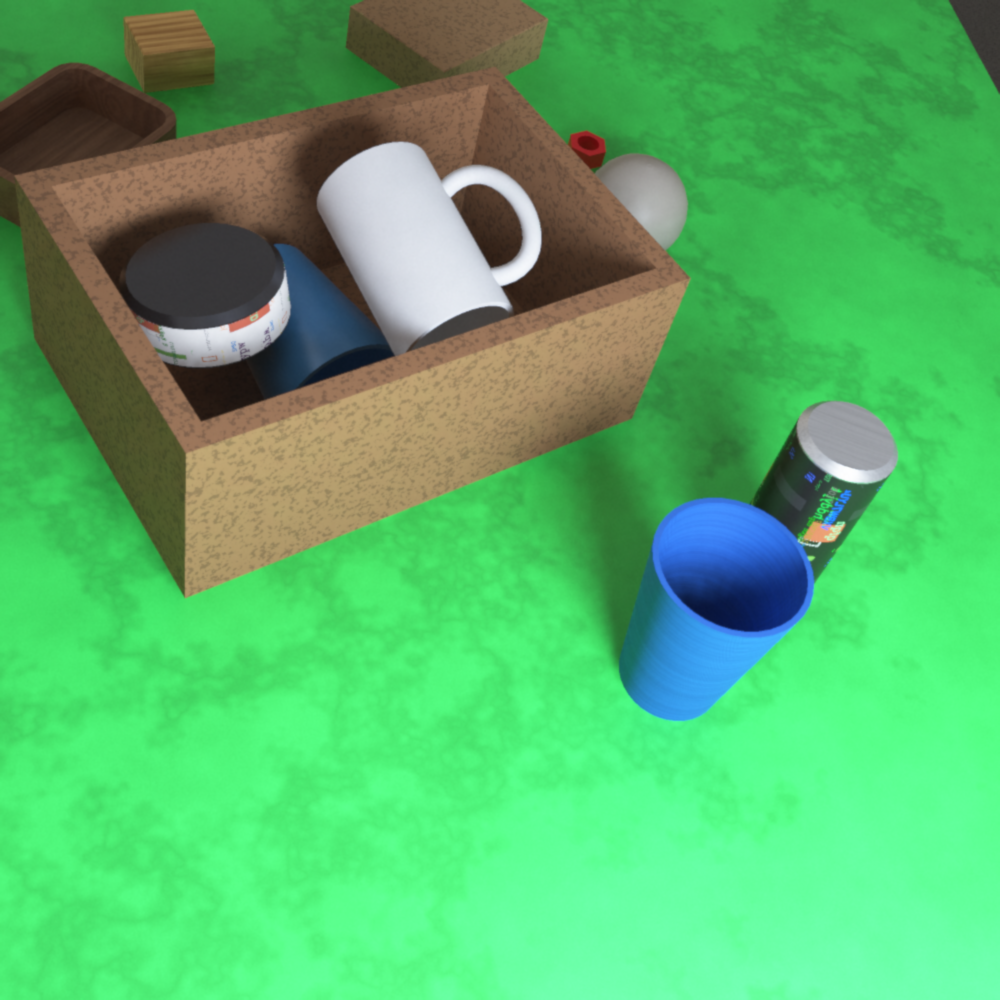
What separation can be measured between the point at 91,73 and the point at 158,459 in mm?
370

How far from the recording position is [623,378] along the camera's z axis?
76.7cm

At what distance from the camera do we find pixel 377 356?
74.9 centimetres

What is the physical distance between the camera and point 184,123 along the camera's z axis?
0.90 meters

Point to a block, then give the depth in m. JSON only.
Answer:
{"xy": [169, 50], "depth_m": 0.895}

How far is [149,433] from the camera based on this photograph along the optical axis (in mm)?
622

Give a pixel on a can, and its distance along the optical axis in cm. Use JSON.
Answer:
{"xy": [827, 476], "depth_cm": 64.0}

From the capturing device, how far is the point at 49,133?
86.4 cm

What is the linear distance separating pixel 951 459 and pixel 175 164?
514mm

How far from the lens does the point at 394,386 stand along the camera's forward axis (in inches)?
25.04

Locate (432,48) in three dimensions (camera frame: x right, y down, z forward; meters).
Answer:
(-0.049, -0.328, 0.948)

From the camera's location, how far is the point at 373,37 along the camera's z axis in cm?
96.3

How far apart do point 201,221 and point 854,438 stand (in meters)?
0.38

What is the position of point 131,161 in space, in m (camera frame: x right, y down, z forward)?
(-0.195, -0.179, 0.690)

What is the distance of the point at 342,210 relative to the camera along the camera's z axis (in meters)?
0.69

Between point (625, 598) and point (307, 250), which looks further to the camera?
point (307, 250)

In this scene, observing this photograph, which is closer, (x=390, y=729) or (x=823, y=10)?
(x=390, y=729)

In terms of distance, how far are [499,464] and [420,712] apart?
167mm

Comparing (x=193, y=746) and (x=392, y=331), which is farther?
(x=392, y=331)
